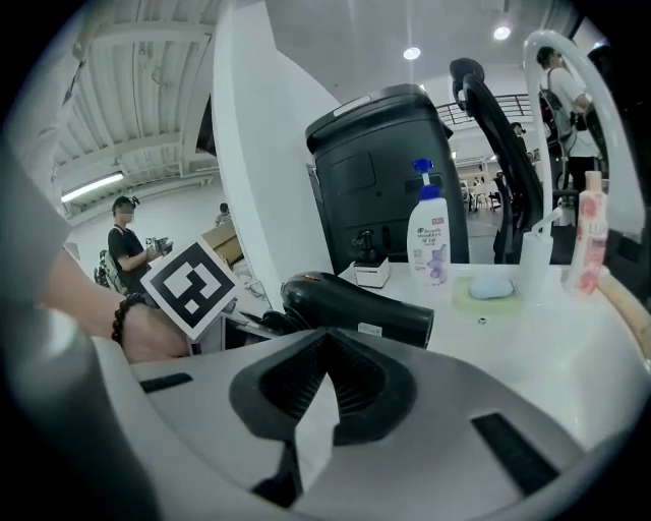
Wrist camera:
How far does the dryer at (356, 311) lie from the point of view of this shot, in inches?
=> The depth is 6.1 in.
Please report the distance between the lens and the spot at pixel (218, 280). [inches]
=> About 4.4 in.
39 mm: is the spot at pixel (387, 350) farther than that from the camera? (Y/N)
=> Y
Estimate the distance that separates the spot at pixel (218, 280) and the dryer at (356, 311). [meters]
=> My estimate is 0.134 m.
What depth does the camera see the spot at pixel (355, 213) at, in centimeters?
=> It's 56.8 cm away.
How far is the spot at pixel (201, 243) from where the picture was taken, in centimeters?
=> Depth: 10.8 cm.
